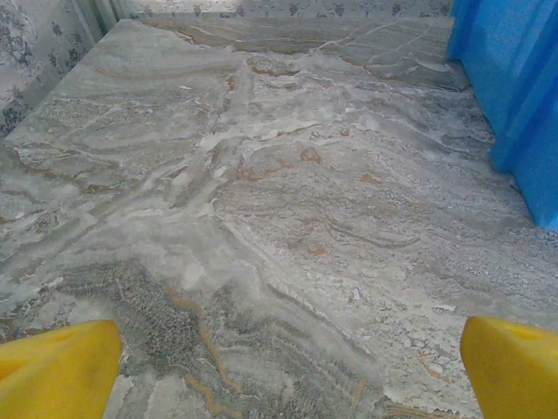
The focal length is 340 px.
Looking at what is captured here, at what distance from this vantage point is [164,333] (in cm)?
15.8

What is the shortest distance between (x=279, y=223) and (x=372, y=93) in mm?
145

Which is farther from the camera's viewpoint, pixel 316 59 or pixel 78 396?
pixel 316 59

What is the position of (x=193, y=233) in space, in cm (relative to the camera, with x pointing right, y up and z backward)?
(-5.1, -1.3, -19.4)

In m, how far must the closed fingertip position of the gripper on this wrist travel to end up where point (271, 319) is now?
0.069

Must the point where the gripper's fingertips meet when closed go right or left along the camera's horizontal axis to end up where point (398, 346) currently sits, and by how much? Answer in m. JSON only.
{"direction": "right", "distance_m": 0.049}

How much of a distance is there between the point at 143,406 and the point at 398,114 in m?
0.237

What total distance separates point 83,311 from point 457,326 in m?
0.178

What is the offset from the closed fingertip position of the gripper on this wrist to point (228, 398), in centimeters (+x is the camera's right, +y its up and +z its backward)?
(-2.4, -4.2, -4.7)

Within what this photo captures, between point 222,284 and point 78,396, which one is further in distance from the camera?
point 222,284

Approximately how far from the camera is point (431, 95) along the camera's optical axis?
0.874ft

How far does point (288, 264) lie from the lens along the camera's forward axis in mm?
178

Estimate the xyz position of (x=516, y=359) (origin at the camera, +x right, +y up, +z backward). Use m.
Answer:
(0.050, -0.032, -0.072)

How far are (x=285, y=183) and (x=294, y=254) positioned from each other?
52 millimetres

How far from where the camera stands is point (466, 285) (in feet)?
0.542

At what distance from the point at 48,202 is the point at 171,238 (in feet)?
0.299

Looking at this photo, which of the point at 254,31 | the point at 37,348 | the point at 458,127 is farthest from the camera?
the point at 254,31

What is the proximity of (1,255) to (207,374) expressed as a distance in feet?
0.465

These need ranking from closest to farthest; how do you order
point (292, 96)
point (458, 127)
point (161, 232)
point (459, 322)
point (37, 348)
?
point (37, 348) < point (459, 322) < point (161, 232) < point (458, 127) < point (292, 96)

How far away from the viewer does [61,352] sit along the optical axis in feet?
0.237

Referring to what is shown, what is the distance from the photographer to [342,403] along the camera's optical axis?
0.447 feet

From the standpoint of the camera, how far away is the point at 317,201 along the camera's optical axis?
0.204 metres

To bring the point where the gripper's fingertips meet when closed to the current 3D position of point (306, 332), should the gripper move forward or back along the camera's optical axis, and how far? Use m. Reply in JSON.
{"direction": "forward", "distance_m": 0.062}

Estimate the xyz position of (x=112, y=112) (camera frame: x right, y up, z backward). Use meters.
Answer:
(-0.139, 0.079, -0.275)

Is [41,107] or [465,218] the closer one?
[465,218]

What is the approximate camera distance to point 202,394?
0.141 metres

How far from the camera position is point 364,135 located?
240 mm
